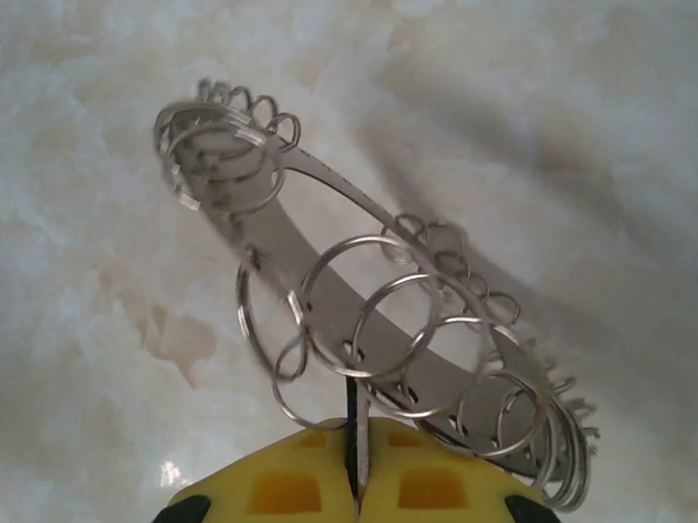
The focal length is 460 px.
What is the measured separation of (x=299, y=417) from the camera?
198 millimetres

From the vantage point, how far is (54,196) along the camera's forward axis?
25.2 cm

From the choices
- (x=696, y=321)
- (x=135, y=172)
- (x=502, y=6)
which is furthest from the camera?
(x=135, y=172)

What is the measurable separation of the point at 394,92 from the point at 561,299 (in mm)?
123

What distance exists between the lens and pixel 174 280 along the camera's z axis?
0.23 m

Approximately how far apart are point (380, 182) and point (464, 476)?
16.4 centimetres

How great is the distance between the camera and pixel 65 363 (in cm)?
22.9

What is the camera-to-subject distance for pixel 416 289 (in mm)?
202

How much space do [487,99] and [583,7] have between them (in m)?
0.06

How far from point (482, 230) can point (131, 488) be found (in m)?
0.20

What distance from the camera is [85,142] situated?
0.26 m

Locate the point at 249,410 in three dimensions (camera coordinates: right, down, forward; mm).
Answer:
(-44, 67, 205)

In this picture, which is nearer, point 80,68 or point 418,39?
point 418,39

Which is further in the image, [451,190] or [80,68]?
[80,68]

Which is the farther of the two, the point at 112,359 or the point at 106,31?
the point at 106,31

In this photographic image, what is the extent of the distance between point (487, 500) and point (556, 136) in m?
0.18

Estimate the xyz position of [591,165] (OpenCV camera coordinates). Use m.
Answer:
(0.106, -0.042, 0.199)

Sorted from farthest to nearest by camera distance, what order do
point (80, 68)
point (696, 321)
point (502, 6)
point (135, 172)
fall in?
point (80, 68)
point (135, 172)
point (502, 6)
point (696, 321)

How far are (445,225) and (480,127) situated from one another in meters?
0.05

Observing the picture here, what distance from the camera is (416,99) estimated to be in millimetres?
222

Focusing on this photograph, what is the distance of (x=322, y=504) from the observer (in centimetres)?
6.4

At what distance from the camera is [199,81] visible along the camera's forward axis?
0.817 feet

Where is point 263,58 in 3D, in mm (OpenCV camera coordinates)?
(-45, -107, 244)
